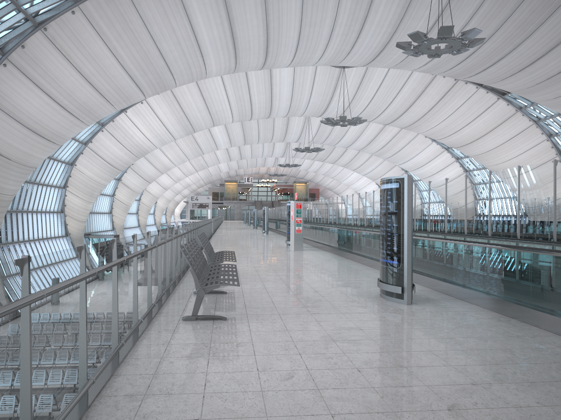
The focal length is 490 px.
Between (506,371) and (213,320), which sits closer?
(506,371)

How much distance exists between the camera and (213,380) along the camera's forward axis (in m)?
3.75

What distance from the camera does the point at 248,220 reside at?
58.5m

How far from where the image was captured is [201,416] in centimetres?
308

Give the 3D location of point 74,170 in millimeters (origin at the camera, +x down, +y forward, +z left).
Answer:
(-3562, 43571, 18498)

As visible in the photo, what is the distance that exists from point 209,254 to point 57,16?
19.3 metres

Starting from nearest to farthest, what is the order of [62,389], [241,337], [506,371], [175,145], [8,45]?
[62,389], [506,371], [241,337], [8,45], [175,145]

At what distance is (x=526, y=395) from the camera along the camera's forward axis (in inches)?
137

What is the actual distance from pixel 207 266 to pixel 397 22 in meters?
24.5

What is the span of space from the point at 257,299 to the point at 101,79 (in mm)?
23529

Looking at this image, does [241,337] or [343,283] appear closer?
[241,337]

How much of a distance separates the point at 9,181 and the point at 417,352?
30.0 meters

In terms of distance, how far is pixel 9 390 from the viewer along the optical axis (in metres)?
2.29

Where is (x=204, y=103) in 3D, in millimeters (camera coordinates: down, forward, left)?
(-9714, 44290, 6967)

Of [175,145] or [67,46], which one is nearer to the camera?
[67,46]

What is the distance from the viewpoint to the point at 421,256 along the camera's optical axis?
9.28m

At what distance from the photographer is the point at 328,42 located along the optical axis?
29.7m

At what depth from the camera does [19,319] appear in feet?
7.89

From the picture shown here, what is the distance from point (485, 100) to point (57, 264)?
157ft

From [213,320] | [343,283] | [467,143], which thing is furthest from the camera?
[467,143]

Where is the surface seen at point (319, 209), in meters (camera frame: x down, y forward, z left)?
(-0.05, 27.79, -2.21)

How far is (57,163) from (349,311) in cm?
3872

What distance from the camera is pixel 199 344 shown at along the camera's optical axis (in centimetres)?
481
